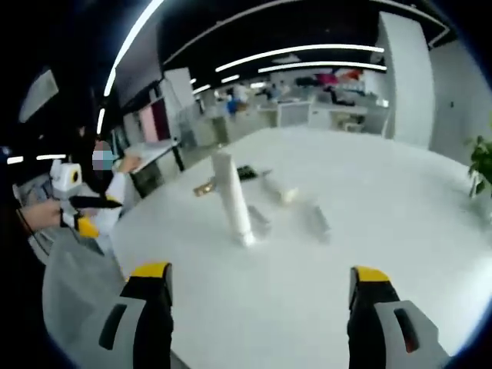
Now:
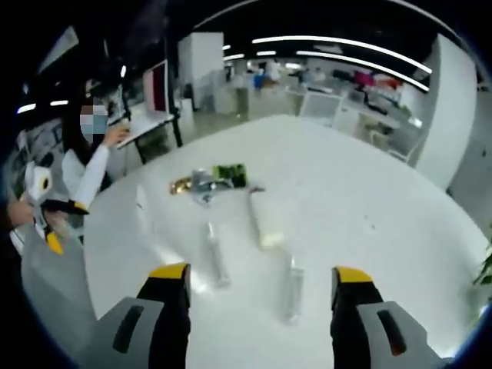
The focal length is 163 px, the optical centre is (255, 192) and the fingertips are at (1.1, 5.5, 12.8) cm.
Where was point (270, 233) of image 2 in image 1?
[288, 190]
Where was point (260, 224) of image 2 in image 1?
[279, 188]
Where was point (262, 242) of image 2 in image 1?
[284, 199]
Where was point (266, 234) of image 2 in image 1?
[286, 192]
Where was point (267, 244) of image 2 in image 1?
[288, 199]
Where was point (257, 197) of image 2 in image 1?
[269, 176]
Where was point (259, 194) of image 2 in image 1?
[270, 174]
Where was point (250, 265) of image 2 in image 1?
[281, 216]
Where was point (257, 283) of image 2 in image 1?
[290, 224]
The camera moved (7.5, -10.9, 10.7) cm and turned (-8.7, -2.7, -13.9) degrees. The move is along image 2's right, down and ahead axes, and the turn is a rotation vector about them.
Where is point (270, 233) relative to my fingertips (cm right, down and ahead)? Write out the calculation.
In image 1: (288, 190)
Lens distortion: small
Corrected for the turn = (288, 190) rotated by (8.7, 2.7, 13.9) degrees = (299, 174)
Parallax in y = 174 - 233 = -59 px
Pixels from centre = 174 - 192 = -18 px
Depth = (focal length × move down - pixels from centre × move ahead) / parallax = (163 × (-10.9) - (-18) × 10.7) / (-59) = (-1776.7 - (-192.6)) / (-59) = -1584.1 / (-59) = 26.8 cm
Right of the camera = (x - centre x) × depth / focal length = (270 - 255) × 26.8 / 163 = 2.5 cm
Down from the camera = (y - centre y) × depth / focal length = (233 - 192) × 26.8 / 163 = 6.7 cm
Offset = (right, down, depth) - fingertips = (2.5, 6.7, 26.8) - (1.1, 5.5, 12.8) = (1.4, 1.2, 14.0) cm
Between the fingers? no
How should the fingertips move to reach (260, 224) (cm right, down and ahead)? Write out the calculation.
In image 1: (279, 188)
Lens distortion: small
Corrected for the turn = (279, 188) rotated by (8.7, 2.7, 13.9) degrees = (290, 170)
Parallax in y = 170 - 224 = -54 px
Pixels from centre = 170 - 192 = -22 px
Depth = (focal length × move down - pixels from centre × move ahead) / parallax = (163 × (-10.9) - (-22) × 10.7) / (-54) = (-1776.7 - (-235.4)) / (-54) = -1541.3 / (-54) = 28.5 cm
Right of the camera = (x - centre x) × depth / focal length = (260 - 255) × 28.5 / 163 = 0.9 cm
Down from the camera = (y - centre y) × depth / focal length = (224 - 192) × 28.5 / 163 = 5.6 cm
Offset = (right, down, depth) - fingertips = (0.9, 5.6, 28.5) - (1.1, 5.5, 12.8) = (-0.2, 0.1, 15.7) cm
Between the fingers? no
